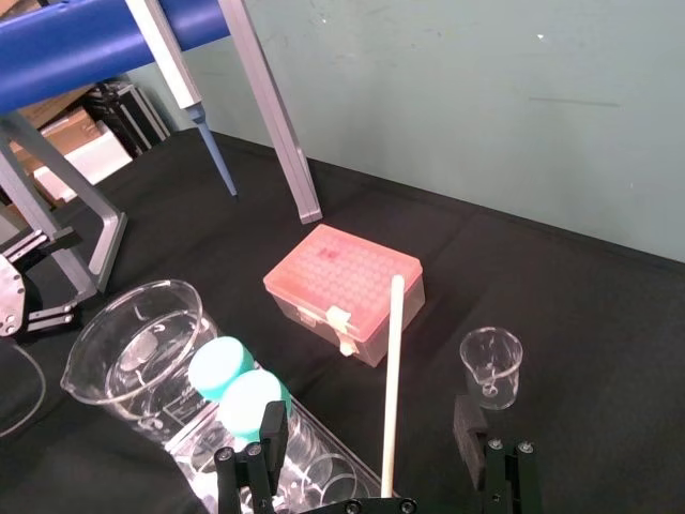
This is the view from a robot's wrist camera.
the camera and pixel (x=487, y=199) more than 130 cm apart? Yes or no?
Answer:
No
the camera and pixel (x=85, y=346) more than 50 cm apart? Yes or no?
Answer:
No
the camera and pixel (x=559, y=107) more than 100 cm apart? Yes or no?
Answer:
No
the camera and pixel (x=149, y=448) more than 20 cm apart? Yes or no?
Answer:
Yes
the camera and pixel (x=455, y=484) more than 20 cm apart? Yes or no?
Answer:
Yes
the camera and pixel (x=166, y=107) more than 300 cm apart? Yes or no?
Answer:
No
